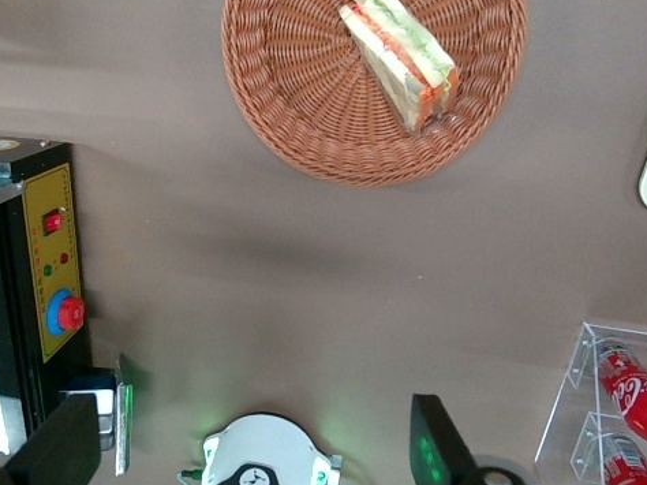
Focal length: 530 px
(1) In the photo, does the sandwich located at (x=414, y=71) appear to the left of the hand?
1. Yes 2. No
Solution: 2
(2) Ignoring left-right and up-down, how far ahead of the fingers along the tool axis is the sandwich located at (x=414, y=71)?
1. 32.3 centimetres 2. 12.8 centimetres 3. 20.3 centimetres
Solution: 1
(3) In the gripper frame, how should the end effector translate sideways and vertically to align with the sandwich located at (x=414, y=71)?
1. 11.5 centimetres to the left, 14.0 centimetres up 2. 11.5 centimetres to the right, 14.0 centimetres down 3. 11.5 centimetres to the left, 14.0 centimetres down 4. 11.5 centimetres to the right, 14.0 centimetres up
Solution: 4
